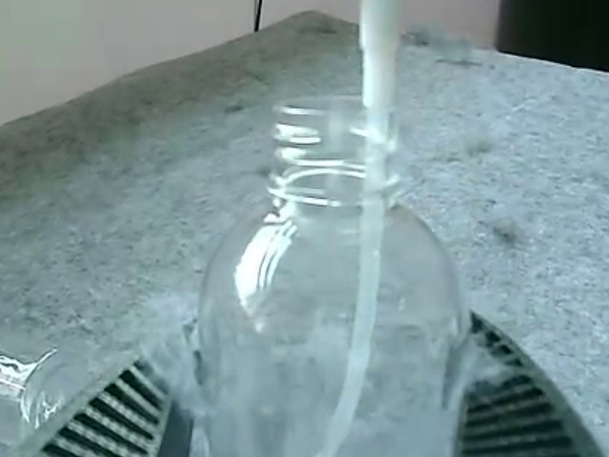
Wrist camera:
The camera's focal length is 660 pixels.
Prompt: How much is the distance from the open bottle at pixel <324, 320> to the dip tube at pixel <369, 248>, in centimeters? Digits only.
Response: 1.5

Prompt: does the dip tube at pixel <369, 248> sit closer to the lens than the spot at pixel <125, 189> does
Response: yes

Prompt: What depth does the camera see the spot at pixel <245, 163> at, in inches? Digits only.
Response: 17.7

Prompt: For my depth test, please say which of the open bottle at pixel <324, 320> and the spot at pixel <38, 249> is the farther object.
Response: spot at pixel <38, 249>

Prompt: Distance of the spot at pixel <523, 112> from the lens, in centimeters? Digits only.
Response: 52.1

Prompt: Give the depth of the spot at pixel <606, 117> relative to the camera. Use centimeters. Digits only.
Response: 51.4

